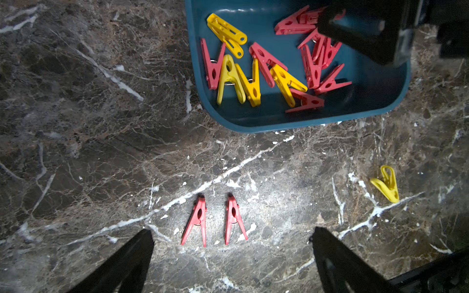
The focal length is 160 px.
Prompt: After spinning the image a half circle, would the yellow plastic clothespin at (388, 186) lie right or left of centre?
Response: left

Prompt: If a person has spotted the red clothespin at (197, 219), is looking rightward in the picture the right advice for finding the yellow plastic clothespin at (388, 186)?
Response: yes

